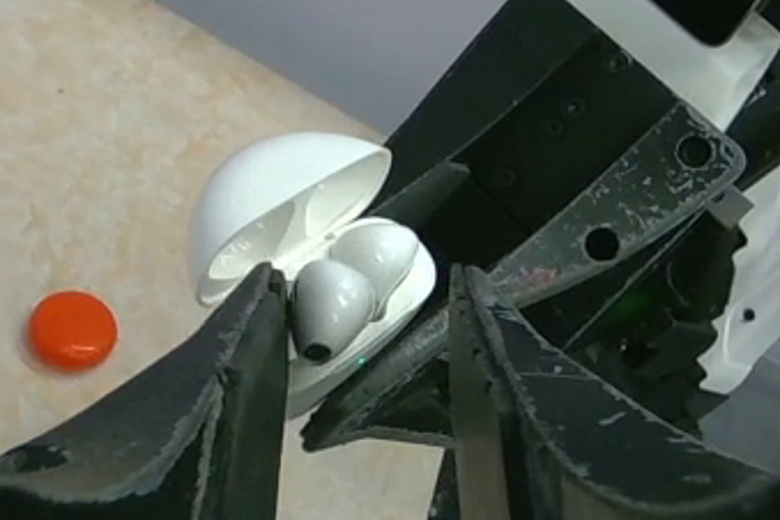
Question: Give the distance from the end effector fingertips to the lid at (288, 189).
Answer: 2.1cm

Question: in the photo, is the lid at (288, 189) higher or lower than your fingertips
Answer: higher

